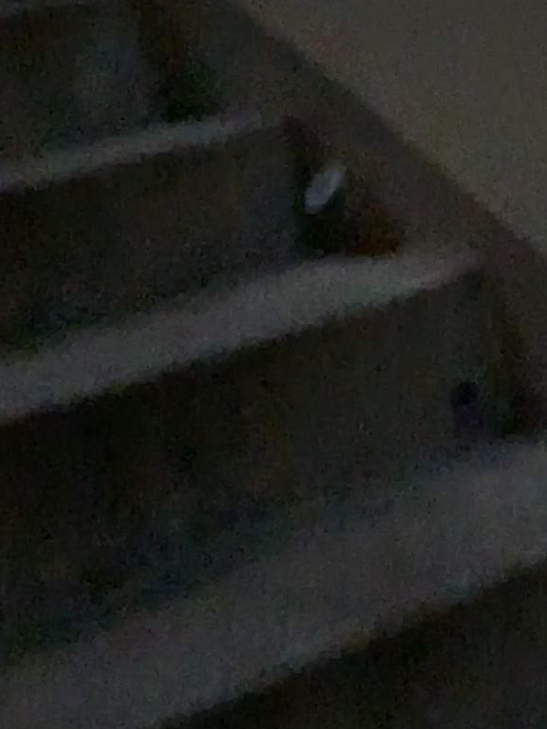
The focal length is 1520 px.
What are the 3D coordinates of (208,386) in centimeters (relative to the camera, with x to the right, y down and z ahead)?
(-6, 2, 151)

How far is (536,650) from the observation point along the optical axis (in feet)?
4.39

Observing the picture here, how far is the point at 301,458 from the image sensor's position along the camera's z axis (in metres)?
1.56

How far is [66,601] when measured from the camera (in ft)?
4.52

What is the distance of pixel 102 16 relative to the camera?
213 cm

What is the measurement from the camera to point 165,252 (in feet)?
5.97

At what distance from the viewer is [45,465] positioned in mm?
1421

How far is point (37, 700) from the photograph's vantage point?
116cm

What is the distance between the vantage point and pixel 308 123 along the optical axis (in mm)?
1885

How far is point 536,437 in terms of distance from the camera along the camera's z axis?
163 cm
